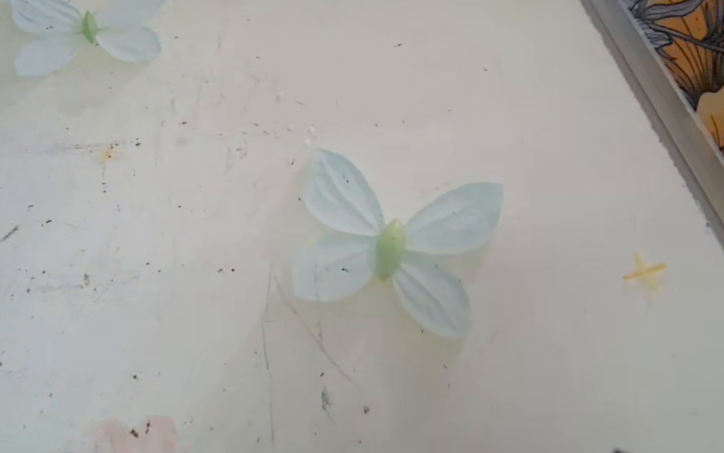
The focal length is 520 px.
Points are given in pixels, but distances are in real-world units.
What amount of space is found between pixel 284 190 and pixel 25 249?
0.13m

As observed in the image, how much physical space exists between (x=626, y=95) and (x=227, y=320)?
257 mm

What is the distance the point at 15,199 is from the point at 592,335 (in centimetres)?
28.6

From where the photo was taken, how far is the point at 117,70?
302 mm

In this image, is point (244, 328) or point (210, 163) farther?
point (210, 163)

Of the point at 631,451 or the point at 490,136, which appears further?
the point at 490,136

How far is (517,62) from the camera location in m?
0.32

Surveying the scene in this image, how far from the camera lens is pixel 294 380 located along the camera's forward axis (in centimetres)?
22.3

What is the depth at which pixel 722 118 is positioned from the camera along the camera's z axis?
34.9 centimetres

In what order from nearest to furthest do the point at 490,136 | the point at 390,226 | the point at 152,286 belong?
the point at 152,286, the point at 390,226, the point at 490,136

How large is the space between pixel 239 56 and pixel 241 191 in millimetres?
95

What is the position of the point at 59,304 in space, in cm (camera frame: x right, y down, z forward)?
(-13.8, 3.3, 23.3)

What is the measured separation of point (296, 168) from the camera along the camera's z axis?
275 millimetres

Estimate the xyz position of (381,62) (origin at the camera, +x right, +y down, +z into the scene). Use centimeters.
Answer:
(1.1, -9.6, 31.6)

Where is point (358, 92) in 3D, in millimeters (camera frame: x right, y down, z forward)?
(-3, -74, 303)

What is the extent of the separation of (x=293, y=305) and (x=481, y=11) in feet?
0.74

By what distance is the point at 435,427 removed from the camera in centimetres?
21.8

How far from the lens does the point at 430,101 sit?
0.990 feet

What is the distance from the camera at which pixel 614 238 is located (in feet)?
0.87

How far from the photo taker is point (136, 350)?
22.6 cm

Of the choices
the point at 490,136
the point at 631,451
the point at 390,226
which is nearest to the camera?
the point at 631,451

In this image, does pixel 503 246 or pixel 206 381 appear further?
pixel 503 246

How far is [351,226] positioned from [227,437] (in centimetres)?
10.4
